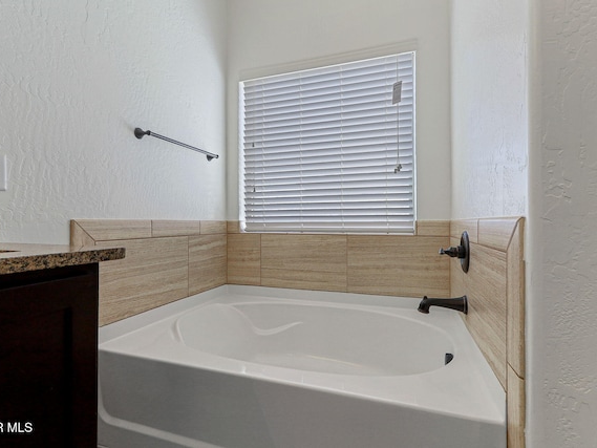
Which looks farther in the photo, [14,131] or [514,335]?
[14,131]

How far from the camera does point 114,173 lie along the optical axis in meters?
1.40

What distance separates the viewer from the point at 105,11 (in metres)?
1.36

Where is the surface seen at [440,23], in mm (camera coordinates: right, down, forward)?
(772, -1093, 1790)

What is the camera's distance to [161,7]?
1.66 m

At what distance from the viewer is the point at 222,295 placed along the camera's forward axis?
7.04 feet

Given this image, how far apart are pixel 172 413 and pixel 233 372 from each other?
283mm

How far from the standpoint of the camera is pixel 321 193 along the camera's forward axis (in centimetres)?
203

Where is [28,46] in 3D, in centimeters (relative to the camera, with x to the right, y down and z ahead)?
(-90, -59, 108)

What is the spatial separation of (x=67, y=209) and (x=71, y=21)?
27.8 inches

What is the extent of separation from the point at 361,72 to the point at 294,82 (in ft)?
1.41

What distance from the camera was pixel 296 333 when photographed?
1883mm

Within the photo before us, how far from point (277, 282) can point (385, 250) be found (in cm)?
70

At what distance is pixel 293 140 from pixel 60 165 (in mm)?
1285

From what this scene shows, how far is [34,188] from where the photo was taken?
43.0 inches

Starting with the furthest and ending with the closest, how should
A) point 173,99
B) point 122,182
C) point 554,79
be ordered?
point 173,99 → point 122,182 → point 554,79

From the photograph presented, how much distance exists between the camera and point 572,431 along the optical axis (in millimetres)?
635

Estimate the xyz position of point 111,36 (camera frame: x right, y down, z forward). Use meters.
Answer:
(-0.80, -0.80, 1.38)

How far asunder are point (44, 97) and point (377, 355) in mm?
1813

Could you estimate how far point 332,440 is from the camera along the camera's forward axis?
0.91 meters

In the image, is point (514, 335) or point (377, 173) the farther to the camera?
point (377, 173)

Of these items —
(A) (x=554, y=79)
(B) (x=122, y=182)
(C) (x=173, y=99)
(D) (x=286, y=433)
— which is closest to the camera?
(A) (x=554, y=79)

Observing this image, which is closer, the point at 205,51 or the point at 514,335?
the point at 514,335
